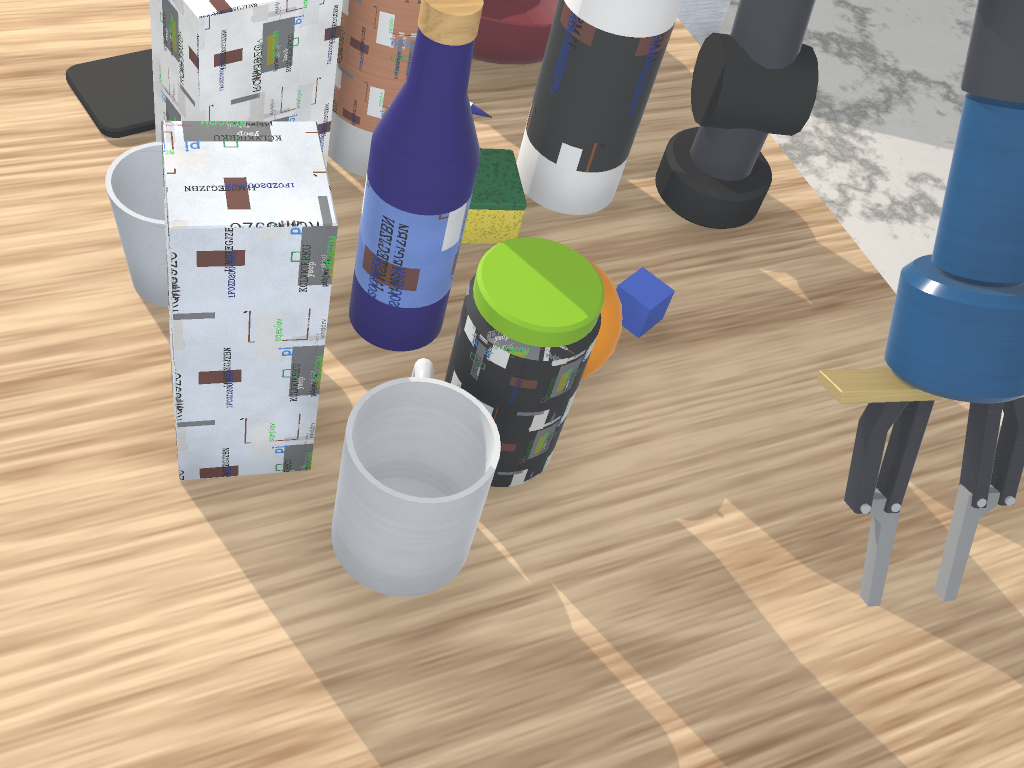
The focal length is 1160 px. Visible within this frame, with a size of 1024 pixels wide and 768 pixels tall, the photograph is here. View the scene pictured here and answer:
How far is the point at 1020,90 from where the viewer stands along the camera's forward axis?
452 mm

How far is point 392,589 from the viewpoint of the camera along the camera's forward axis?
0.61 m

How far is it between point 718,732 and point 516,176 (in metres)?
0.39

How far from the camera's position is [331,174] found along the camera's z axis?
2.659 feet

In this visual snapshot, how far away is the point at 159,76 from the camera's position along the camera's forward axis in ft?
2.40

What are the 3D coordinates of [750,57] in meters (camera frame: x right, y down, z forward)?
(0.158, -0.216, 0.770)

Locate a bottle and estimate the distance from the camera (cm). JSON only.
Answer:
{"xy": [419, 186], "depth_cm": 61.8}

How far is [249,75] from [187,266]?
0.774 feet

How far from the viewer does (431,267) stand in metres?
0.67

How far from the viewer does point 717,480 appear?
2.318 feet

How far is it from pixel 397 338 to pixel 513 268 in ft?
0.48

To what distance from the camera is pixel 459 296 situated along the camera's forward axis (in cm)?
76.1

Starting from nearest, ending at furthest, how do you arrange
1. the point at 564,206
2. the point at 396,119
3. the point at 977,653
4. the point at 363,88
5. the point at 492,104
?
the point at 396,119, the point at 977,653, the point at 363,88, the point at 564,206, the point at 492,104

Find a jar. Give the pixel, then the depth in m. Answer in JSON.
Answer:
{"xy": [526, 346], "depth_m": 0.577}

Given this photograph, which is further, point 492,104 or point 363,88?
point 492,104

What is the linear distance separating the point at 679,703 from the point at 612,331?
8.52 inches

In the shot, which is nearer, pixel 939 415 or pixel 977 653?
pixel 977 653

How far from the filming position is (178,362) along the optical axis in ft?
1.82

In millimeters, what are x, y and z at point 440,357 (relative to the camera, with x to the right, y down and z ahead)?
(-45, -17, 725)
